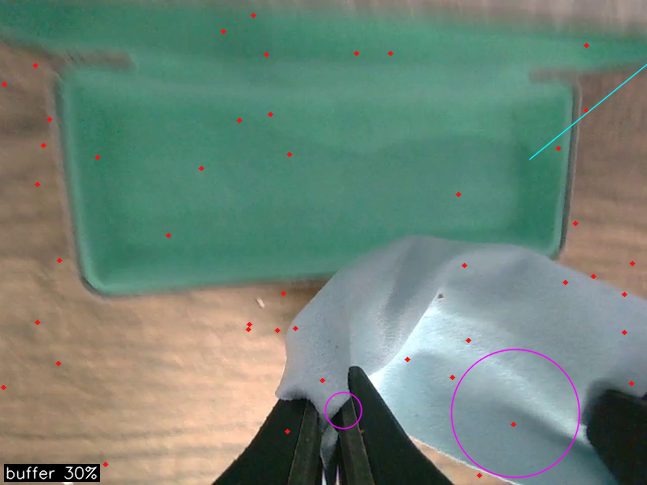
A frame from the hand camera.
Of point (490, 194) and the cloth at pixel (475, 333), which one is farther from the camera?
point (490, 194)
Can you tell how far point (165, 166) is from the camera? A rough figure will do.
approximately 13 cm
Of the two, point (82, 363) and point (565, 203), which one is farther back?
point (565, 203)
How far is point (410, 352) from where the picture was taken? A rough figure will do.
approximately 12 cm
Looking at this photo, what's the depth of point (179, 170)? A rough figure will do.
approximately 13 cm
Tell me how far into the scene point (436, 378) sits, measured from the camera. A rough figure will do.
approximately 12 cm
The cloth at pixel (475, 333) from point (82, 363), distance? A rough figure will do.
approximately 13 cm
